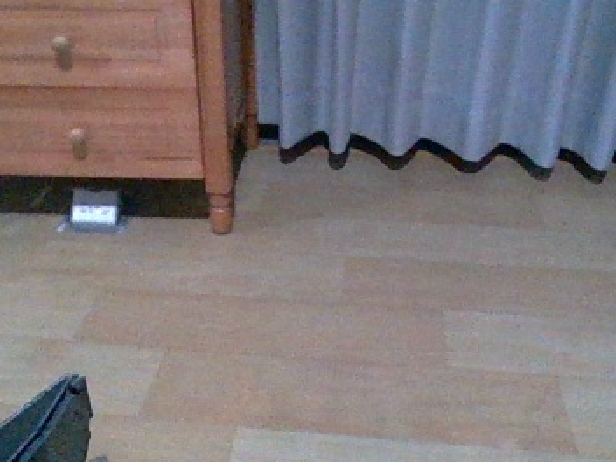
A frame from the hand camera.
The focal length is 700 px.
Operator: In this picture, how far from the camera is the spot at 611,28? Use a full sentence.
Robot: The scene depth at the spot at 611,28 is 46.1 in.
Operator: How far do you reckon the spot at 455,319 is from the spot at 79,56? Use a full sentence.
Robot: Taking depth into account, the spot at 455,319 and the spot at 79,56 are 25.7 in apart.
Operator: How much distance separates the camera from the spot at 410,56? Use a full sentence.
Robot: As far as I can tell, the spot at 410,56 is 48.1 in from the camera.
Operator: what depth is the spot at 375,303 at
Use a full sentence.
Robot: The range from the camera to the spot at 375,303 is 41.0 in.
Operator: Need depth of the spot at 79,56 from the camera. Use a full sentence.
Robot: The estimated depth of the spot at 79,56 from the camera is 38.6 in.
